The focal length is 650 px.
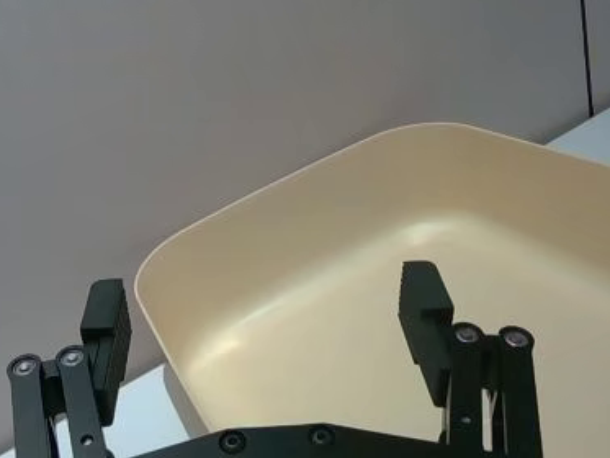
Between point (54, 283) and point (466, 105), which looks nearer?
point (54, 283)

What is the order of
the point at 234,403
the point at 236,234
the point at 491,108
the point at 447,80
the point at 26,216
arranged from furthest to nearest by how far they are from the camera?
the point at 491,108
the point at 447,80
the point at 236,234
the point at 234,403
the point at 26,216

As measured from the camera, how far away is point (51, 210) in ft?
1.169

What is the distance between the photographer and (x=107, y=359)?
159 millimetres

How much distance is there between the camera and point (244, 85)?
1.296ft

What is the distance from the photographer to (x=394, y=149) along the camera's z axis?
0.458 metres

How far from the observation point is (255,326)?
42.7cm

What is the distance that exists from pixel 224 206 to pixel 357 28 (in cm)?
14.8

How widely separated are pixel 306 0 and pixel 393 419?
24.8 centimetres

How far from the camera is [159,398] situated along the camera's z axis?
40.0cm

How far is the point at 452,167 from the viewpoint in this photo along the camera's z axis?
0.453m

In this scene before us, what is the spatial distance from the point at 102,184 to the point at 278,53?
0.137 m

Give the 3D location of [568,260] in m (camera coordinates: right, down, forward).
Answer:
(0.154, 0.018, 0.402)

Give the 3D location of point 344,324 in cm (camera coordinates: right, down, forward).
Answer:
(2.3, 5.8, 41.4)

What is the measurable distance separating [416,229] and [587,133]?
191 millimetres

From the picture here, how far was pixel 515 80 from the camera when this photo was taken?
20.43 inches

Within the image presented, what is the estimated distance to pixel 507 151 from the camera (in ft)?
1.341

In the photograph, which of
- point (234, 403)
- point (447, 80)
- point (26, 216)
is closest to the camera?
point (26, 216)

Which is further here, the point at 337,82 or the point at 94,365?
the point at 337,82

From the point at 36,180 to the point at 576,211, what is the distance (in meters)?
0.305

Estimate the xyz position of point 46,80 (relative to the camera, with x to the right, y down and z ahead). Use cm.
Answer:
(-13.9, -7.9, 32.8)

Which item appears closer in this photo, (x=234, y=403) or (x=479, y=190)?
(x=234, y=403)

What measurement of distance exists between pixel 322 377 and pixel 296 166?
14.0cm
